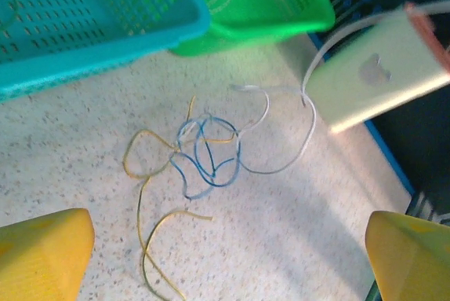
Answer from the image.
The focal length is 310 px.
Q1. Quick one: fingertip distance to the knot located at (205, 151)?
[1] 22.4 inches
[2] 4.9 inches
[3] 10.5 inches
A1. [3] 10.5 inches

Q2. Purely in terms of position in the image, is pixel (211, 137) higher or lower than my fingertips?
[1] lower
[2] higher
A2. [2] higher

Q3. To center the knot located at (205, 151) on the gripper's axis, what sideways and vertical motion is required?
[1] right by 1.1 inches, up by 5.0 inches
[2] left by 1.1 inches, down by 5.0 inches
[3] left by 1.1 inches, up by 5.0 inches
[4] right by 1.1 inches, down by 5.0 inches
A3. [2] left by 1.1 inches, down by 5.0 inches

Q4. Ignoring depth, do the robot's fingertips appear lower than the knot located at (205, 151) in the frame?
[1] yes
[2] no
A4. [1] yes

